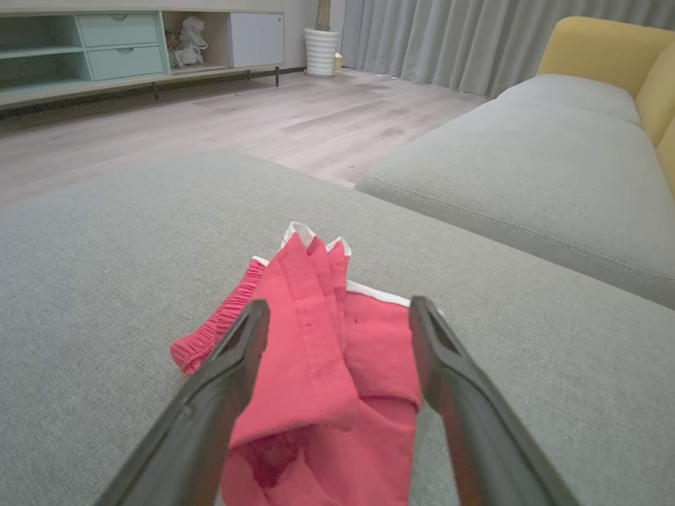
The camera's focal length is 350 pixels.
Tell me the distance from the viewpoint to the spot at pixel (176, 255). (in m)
Approximately 0.32 metres.

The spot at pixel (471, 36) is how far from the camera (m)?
Approximately 3.25 metres.

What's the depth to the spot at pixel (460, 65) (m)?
Approximately 3.39 metres.

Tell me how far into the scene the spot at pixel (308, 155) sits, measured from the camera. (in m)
Approximately 1.64 metres.

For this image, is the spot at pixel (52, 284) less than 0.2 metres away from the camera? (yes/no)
No.

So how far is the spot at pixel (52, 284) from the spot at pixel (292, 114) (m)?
Approximately 2.10 metres.

